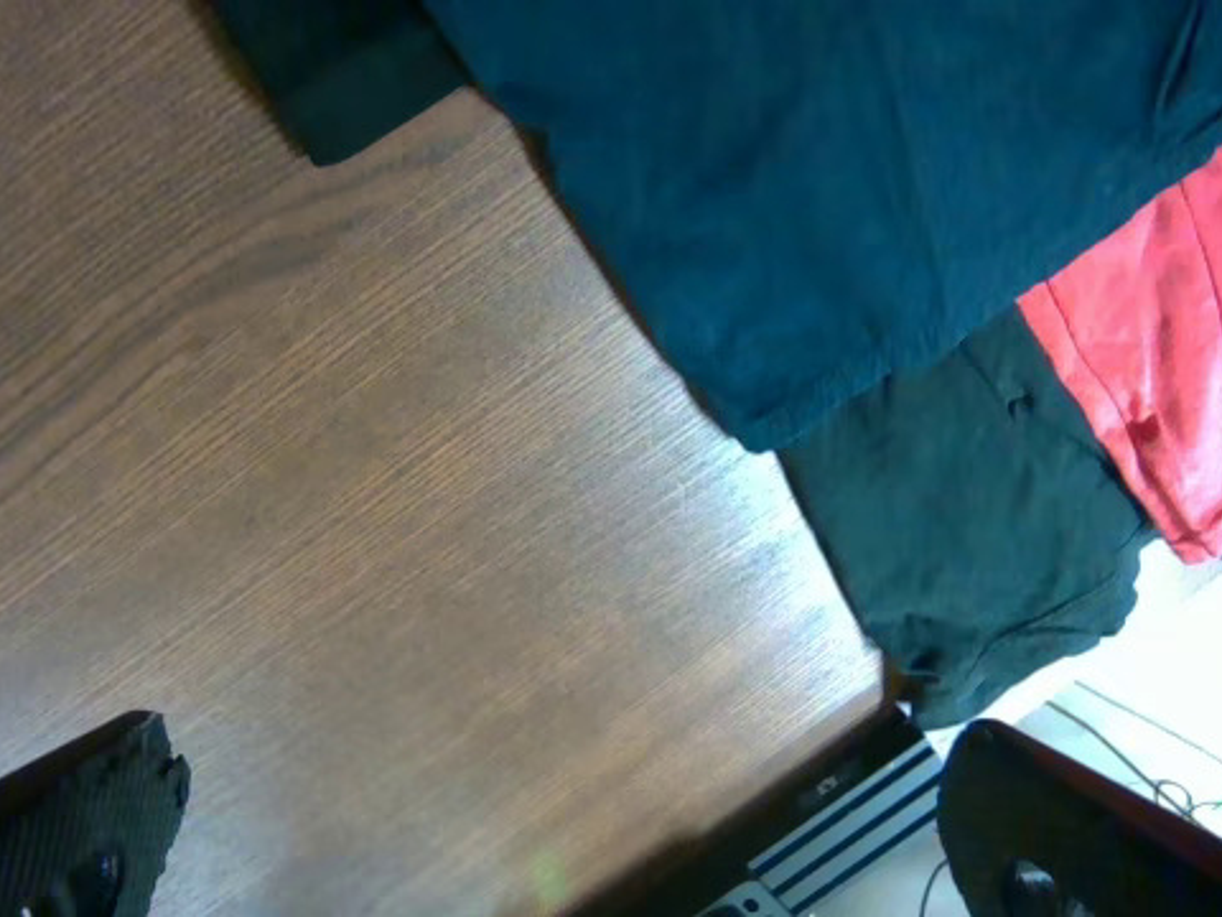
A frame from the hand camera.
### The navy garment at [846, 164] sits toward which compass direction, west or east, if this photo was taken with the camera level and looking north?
East

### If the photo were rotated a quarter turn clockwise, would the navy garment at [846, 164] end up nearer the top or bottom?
Bottom

